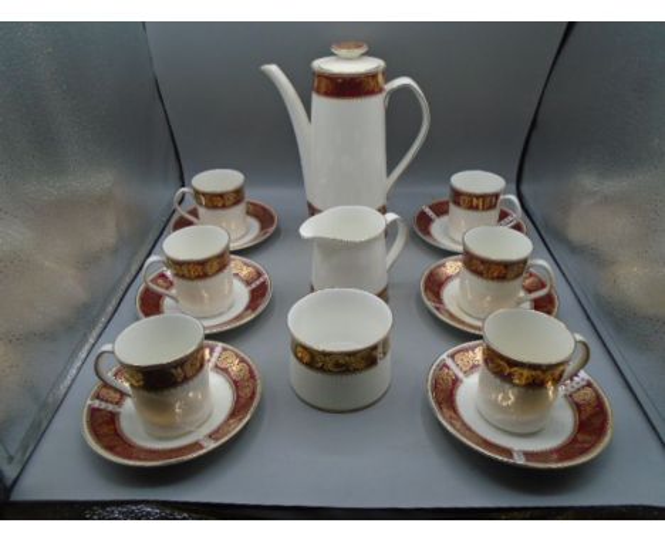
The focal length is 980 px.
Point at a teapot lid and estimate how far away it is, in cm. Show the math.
Location: (348, 60)
Endpoints: (311, 63), (381, 60)
Size in pixels = sqrt((381 - 311)**2 + (63 - 60)**2) = 70 px
Actual size ~ 6.5 cm
Depth = focal length * actual size / size in pixels = 980 * 6.5 / 70 = 91.0 cm
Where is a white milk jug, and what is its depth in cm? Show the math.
Location: (353, 248)
Endpoints: (300, 235), (401, 250)
Size in pixels = sqrt((401 - 300)**2 + (250 - 235)**2) = 102 px
Actual size ~ 8.8 cm
Depth = focal length * actual size / size in pixels = 980 * 8.8 / 102 = 84.5 cm
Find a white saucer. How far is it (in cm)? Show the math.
Location: (529, 449)
Endpoints: (428, 388), (608, 441)
Size in pixels = sqrt((608 - 428)**2 + (441 - 388)**2) = 188 px
Actual size ~ 14.5 cm
Depth = focal length * actual size / size in pixels = 980 * 14.5 / 188 = 75.6 cm
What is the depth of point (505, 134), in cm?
108.6
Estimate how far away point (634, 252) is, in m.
0.830
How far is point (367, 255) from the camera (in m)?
0.831
